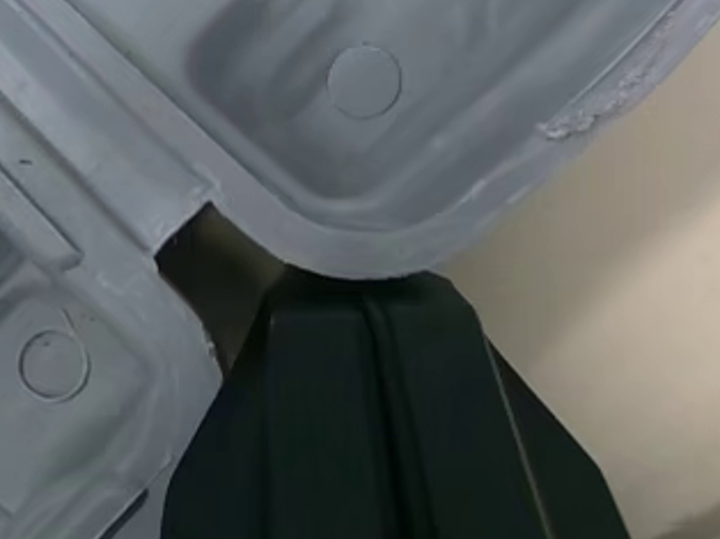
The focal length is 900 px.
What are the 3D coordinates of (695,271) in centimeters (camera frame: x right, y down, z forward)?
(3.8, 0.0, 10.8)

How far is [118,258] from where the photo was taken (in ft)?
0.27

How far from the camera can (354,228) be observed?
7.9 cm

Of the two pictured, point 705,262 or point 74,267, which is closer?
point 74,267

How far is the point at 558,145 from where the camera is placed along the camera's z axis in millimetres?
81

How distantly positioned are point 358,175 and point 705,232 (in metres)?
0.04

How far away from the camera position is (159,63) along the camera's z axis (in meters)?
0.09

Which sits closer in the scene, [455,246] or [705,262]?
[455,246]

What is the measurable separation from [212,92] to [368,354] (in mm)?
36

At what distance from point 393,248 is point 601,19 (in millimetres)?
30

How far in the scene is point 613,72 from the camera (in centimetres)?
8.1

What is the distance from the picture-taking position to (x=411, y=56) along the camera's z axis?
94 millimetres

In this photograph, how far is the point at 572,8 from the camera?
8.9 cm

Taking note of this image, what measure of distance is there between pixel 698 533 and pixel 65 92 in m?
0.08

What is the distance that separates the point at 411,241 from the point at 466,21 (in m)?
0.03

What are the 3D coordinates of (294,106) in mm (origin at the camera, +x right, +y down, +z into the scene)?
(-7, -17, 94)

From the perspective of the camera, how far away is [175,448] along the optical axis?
8.4 cm

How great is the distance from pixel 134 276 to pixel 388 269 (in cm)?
2.3

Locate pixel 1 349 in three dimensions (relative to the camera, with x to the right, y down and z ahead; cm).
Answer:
(-4.0, 0.9, 9.7)

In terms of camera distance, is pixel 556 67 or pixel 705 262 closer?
pixel 556 67

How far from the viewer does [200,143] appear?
8.3 centimetres
